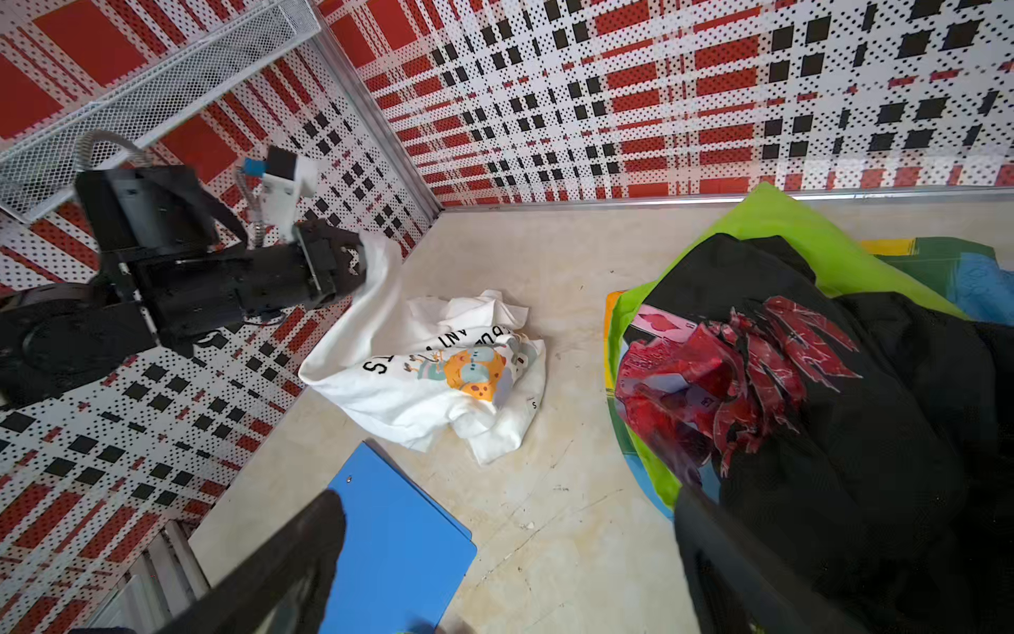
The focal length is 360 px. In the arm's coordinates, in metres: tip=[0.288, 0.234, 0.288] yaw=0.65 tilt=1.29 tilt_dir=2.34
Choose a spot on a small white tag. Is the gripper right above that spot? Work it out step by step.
Small white tag: pixel (534, 404)
Going straight down, the gripper lands at: (646, 632)
Offset right in the image ~ -0.076 m
Offset up in the image ~ 0.199 m
Image right, in the arm's axes = (cos(yaw), sin(yaw)) = (cos(0.65), sin(0.65)) = (0.796, 0.605)
Image up, in the arm's axes = (-sin(yaw), cos(yaw)) = (-0.605, 0.796)
Move = offset right * image right + offset up * image up = -0.076 * (0.796, 0.605) + 0.199 * (-0.605, 0.796) = (-0.181, 0.112) m
Target = tip + move = (0.288, 0.234) + (-0.181, 0.112) = (0.107, 0.346) m
Length of the move = sqrt((-0.181)**2 + 0.112**2) = 0.213 m
Lined up (within 0.02 m)? 0.213 >= 0.02, so no
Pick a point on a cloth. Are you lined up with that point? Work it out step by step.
Cloth: pixel (433, 373)
Going straight down, the gripper lands at: (646, 632)
Offset right in the image ~ -0.151 m
Offset up in the image ~ 0.193 m
Image right, in the arm's axes = (cos(yaw), sin(yaw)) = (cos(0.65), sin(0.65)) = (0.796, 0.605)
Image up, in the arm's axes = (-sin(yaw), cos(yaw)) = (-0.605, 0.796)
Move = offset right * image right + offset up * image up = -0.151 * (0.796, 0.605) + 0.193 * (-0.605, 0.796) = (-0.237, 0.062) m
Target = tip + move = (0.288, 0.234) + (-0.237, 0.062) = (0.051, 0.296) m
Length of the move = sqrt((-0.237)**2 + 0.062**2) = 0.245 m
Lined up (within 0.02 m)? 0.245 >= 0.02, so no
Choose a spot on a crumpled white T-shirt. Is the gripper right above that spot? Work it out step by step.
Crumpled white T-shirt: pixel (406, 406)
Going straight down, the gripper lands at: (646, 632)
Offset right in the image ~ -0.187 m
Offset up in the image ~ 0.169 m
Image right, in the arm's axes = (cos(yaw), sin(yaw)) = (cos(0.65), sin(0.65)) = (0.796, 0.605)
Image up, in the arm's axes = (-sin(yaw), cos(yaw)) = (-0.605, 0.796)
Move = offset right * image right + offset up * image up = -0.187 * (0.796, 0.605) + 0.169 * (-0.605, 0.796) = (-0.251, 0.021) m
Target = tip + move = (0.288, 0.234) + (-0.251, 0.021) = (0.037, 0.255) m
Length of the move = sqrt((-0.251)**2 + 0.021**2) = 0.252 m
Lined up (within 0.02 m)? 0.252 >= 0.02, so no
